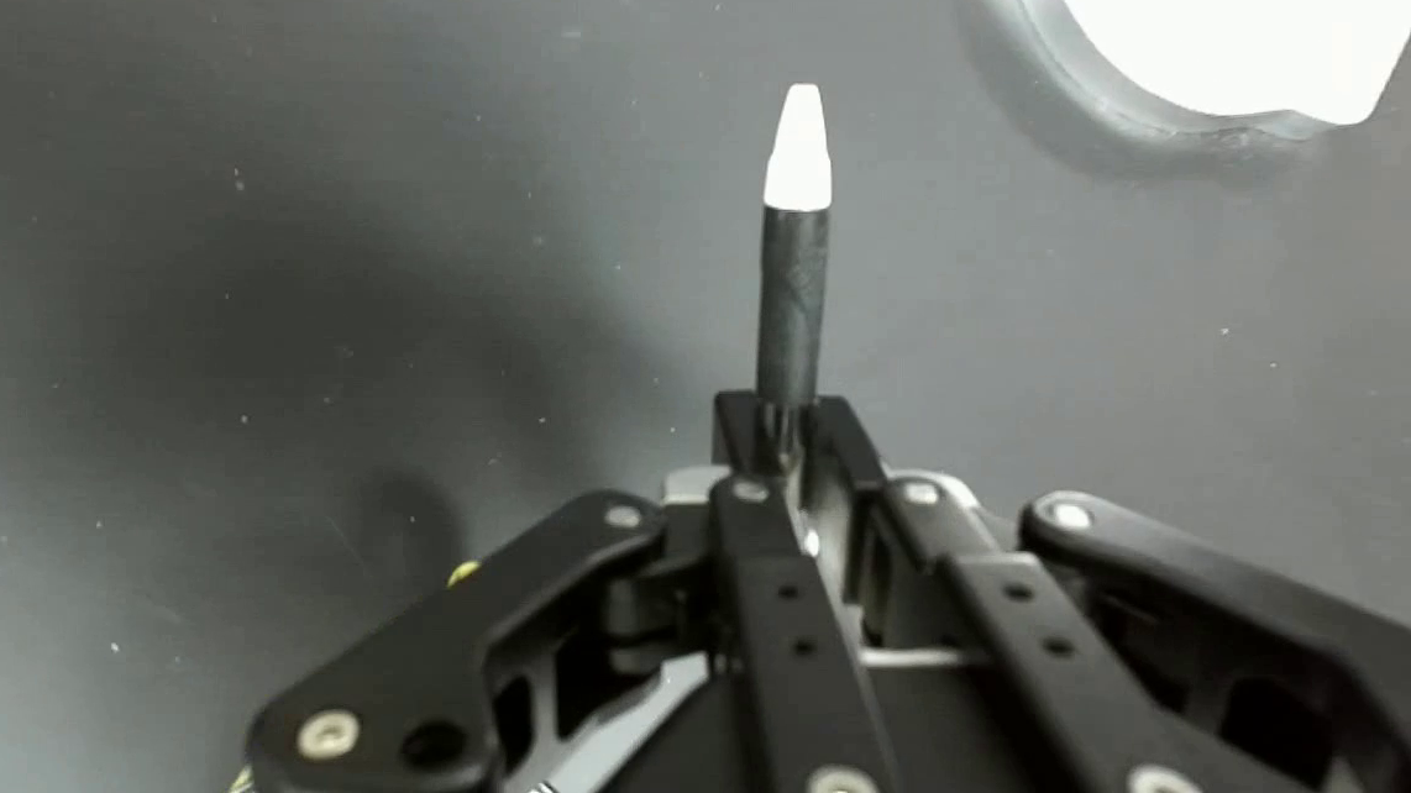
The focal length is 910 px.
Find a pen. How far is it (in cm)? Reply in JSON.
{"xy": [795, 299], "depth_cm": 16.1}
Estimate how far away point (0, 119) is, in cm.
25.9
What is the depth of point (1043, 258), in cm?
33.2
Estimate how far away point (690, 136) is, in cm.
30.6
